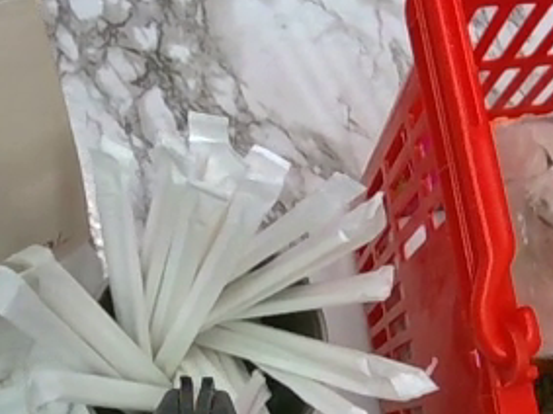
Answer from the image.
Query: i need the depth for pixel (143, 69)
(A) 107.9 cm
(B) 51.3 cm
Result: B
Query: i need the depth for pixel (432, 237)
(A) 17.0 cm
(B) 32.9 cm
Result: B
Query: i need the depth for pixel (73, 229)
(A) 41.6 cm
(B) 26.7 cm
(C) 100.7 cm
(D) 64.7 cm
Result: A
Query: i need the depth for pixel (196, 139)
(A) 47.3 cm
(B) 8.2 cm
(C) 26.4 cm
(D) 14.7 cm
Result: C
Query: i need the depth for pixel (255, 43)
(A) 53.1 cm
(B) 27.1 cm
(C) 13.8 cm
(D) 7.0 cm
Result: A
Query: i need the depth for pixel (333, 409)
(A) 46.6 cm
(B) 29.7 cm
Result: B
